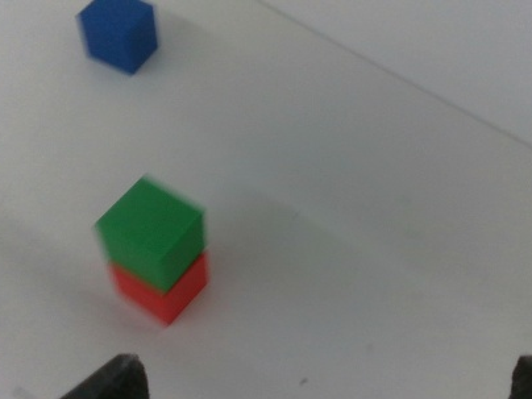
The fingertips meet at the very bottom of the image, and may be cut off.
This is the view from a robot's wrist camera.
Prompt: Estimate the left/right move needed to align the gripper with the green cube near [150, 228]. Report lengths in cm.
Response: left: 10.4

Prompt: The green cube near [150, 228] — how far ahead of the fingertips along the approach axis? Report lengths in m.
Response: 0.265

